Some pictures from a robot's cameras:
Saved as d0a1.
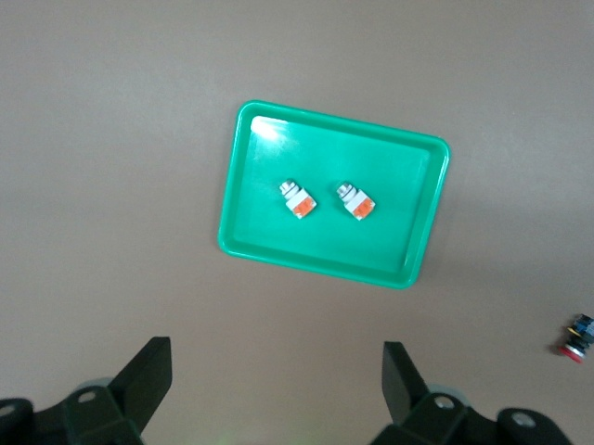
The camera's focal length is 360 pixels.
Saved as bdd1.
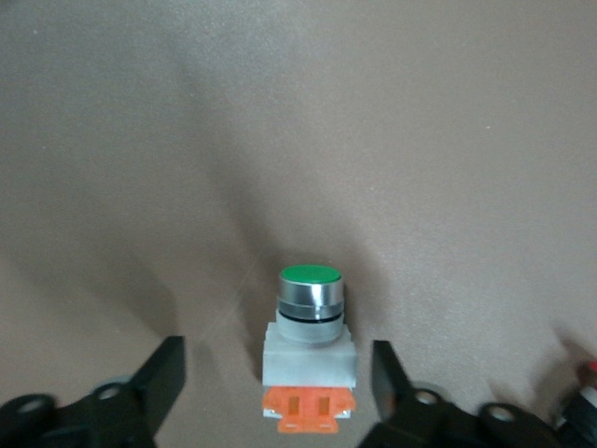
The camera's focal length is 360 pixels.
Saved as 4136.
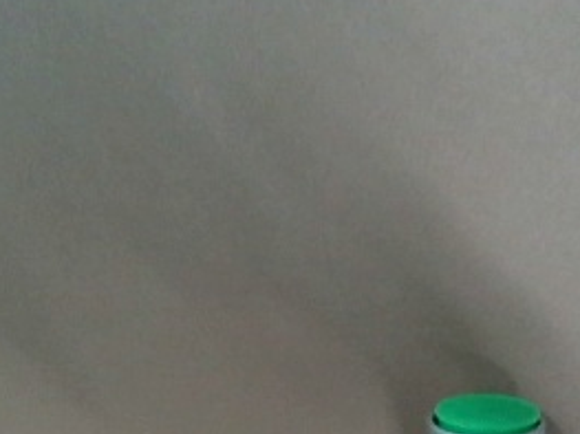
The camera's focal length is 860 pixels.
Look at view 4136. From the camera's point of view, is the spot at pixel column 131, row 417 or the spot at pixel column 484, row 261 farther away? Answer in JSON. {"answer": "spot at pixel column 131, row 417"}
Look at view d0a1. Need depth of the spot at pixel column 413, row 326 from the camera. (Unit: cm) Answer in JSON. {"answer_cm": 64.1}
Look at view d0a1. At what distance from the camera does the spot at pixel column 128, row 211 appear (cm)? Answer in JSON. {"answer_cm": 61.2}
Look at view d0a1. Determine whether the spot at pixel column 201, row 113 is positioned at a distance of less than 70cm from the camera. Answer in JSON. {"answer": true}
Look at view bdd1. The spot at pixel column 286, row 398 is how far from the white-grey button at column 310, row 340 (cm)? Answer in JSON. {"answer_cm": 2.2}
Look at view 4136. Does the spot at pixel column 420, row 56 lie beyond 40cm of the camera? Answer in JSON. {"answer": false}
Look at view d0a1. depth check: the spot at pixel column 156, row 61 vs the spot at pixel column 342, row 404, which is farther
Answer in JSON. {"answer": "spot at pixel column 342, row 404"}
